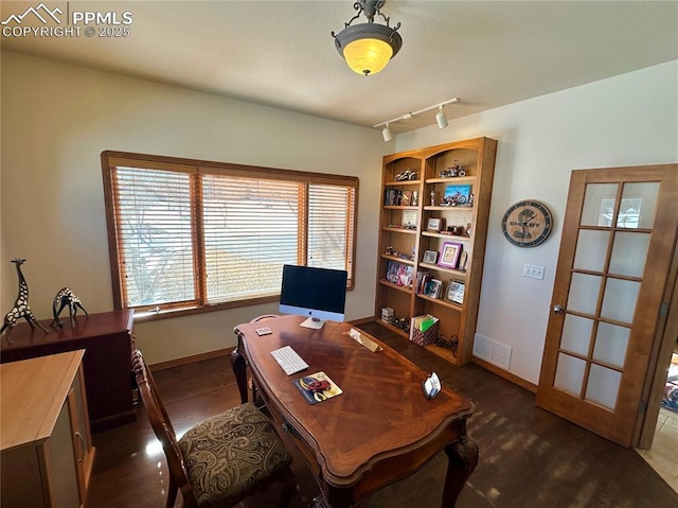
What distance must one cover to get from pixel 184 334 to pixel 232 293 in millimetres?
599

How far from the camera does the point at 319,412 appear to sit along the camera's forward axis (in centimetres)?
125

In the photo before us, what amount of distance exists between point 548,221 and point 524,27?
5.08 feet

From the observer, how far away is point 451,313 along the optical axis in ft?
11.1

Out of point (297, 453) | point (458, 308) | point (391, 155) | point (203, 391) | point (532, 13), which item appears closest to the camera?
point (297, 453)

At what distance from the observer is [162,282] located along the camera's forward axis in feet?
8.89

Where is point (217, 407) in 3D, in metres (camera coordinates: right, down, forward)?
(-0.99, 1.25, 2.30)

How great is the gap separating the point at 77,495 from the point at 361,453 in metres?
1.52

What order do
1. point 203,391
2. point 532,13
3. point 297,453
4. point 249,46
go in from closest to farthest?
1. point 297,453
2. point 532,13
3. point 249,46
4. point 203,391

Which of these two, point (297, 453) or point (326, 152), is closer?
point (297, 453)

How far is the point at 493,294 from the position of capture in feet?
9.64

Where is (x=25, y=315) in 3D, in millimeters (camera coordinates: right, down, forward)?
(-2094, 411, 1894)

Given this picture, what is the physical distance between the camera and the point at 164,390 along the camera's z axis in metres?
2.48

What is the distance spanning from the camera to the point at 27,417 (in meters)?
1.09

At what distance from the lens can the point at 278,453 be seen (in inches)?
54.9

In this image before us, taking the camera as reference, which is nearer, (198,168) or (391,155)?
(198,168)

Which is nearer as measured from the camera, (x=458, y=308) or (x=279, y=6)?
(x=279, y=6)

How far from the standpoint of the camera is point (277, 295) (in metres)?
3.32

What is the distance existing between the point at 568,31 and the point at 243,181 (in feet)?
8.93

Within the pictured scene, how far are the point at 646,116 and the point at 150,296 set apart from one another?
422cm

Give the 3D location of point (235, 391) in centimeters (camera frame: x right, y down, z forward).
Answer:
(-91, 122, 251)

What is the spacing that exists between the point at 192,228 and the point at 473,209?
2806mm

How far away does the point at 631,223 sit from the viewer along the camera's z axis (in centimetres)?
198
